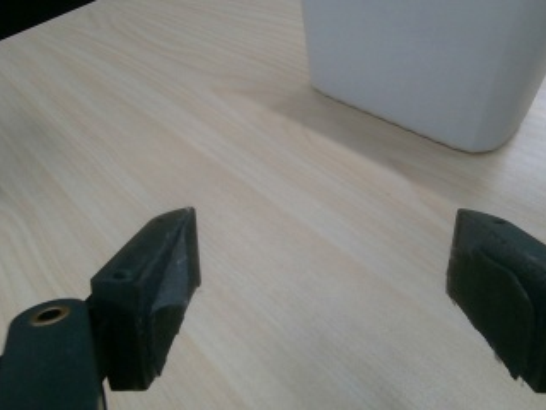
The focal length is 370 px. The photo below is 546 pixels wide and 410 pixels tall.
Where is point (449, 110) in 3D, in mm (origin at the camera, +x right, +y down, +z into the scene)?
(98, -53, 201)

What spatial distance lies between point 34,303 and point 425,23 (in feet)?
0.800

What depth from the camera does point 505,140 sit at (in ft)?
0.685

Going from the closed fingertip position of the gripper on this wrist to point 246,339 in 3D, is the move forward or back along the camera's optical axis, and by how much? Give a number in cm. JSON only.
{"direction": "forward", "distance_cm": 5.6}

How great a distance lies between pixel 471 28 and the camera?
16.4 centimetres

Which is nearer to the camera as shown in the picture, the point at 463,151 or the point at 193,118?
the point at 463,151

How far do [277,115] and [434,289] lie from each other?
0.520 feet

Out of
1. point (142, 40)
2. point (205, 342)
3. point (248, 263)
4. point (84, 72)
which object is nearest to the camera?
point (205, 342)

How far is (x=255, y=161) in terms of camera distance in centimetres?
24.0

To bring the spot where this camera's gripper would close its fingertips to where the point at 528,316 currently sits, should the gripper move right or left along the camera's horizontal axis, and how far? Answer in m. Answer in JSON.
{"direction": "right", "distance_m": 0.034}

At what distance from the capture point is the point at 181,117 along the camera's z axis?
281 mm

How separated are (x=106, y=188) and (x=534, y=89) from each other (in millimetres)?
259

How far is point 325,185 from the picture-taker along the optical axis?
0.716 ft

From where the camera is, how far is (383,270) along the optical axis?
17.9 centimetres

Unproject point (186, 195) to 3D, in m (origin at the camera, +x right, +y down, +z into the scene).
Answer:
(-0.052, -0.006, 0.229)

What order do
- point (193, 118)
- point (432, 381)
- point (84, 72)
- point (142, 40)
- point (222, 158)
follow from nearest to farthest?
point (432, 381)
point (222, 158)
point (193, 118)
point (84, 72)
point (142, 40)

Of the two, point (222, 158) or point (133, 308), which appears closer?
point (133, 308)

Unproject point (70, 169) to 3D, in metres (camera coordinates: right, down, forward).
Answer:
(-0.139, -0.024, 0.260)

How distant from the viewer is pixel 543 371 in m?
0.066

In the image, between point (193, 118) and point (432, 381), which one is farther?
point (193, 118)

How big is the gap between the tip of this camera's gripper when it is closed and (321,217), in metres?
0.093

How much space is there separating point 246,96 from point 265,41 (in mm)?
82

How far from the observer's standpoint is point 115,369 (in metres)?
0.070

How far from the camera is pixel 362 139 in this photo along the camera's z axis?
0.238 metres

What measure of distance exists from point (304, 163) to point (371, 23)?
0.087 m

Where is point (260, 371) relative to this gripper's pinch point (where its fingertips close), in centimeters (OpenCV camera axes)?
(-1.9, 6.5, 4.7)

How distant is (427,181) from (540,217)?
5.8 cm
